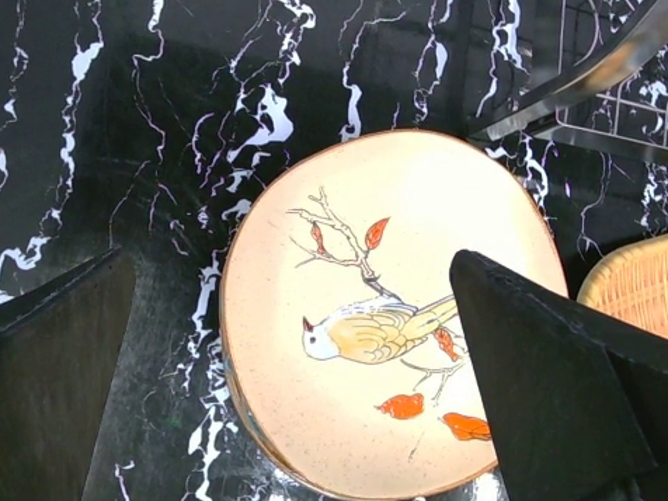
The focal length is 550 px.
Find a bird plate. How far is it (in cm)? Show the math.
Position in the image: (352, 382)
Opposite edges: (309, 485), (453, 139)
Apparent span = sqrt((453 - 309)^2 + (485 - 139)^2) = 375 px
Actual span: about 20.4 cm
Depth = focal length * actual span / apparent span = 550 * 20.4 / 375 = 29.9 cm
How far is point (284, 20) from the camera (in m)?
0.374
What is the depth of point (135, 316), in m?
0.332
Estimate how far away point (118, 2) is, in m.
0.354
